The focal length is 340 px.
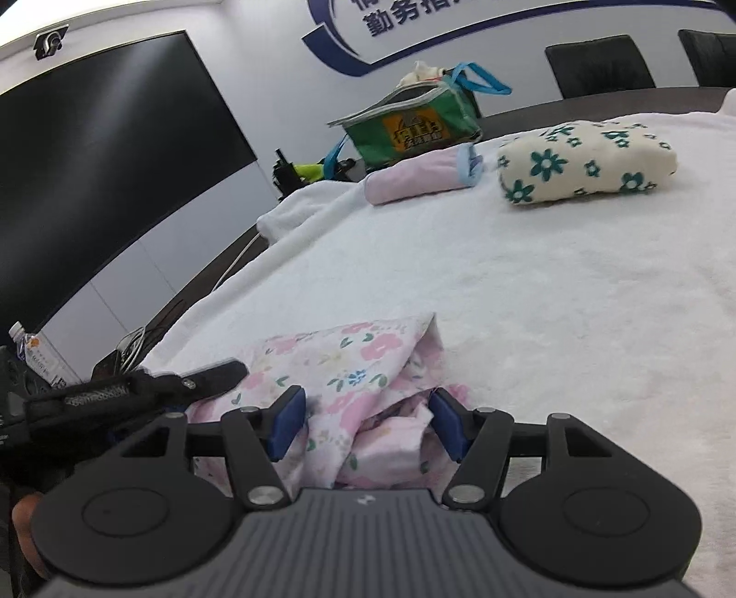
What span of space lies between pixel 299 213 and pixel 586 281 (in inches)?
17.81

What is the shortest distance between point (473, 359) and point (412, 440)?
0.096 meters

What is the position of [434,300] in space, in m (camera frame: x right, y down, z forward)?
(0.048, -0.010, 0.251)

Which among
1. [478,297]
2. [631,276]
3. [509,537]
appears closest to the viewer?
[509,537]

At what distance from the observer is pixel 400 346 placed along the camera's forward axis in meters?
0.143

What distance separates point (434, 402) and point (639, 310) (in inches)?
5.34

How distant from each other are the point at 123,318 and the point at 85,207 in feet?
2.223

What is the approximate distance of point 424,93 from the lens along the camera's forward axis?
1.842 feet

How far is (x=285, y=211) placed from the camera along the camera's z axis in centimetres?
54.0

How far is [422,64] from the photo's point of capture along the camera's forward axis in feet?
4.794

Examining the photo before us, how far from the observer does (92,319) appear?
4.630 ft

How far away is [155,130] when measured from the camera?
171.1cm

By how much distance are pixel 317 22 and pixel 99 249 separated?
7.415ft

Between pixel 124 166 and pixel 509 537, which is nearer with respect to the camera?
pixel 509 537

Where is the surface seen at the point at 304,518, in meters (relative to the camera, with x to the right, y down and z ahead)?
(-0.011, 0.035, 0.050)

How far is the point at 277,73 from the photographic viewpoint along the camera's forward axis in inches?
93.24

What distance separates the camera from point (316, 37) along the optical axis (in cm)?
206.8

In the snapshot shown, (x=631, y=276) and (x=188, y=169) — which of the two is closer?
(x=631, y=276)

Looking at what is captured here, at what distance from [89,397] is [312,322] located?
0.670 ft

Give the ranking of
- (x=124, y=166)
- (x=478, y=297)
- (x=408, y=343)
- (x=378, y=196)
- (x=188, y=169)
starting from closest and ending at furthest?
(x=408, y=343) < (x=478, y=297) < (x=378, y=196) < (x=124, y=166) < (x=188, y=169)

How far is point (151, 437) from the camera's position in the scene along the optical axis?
0.073 meters

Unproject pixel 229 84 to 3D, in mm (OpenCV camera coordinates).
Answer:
(-1119, -1841, 2170)

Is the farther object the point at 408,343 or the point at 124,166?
the point at 124,166
